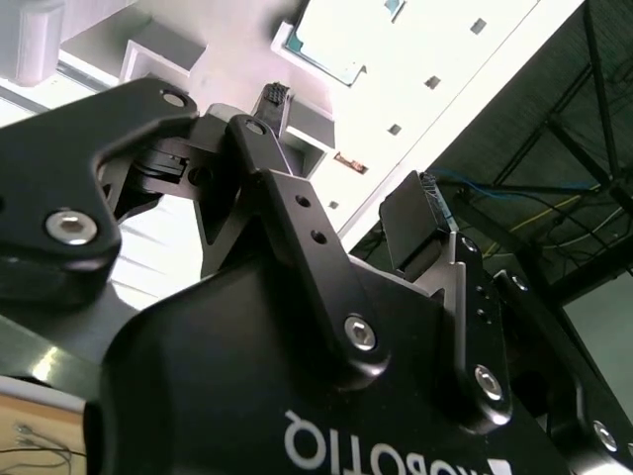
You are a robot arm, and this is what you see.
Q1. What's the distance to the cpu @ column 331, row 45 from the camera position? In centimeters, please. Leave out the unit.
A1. 23

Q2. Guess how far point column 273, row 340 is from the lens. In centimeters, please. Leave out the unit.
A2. 7

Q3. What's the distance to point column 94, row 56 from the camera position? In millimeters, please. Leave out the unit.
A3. 246

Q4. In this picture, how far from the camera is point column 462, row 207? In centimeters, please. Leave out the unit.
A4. 128

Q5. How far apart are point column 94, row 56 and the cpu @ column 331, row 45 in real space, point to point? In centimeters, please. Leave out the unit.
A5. 15

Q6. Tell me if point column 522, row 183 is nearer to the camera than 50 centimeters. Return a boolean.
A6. False

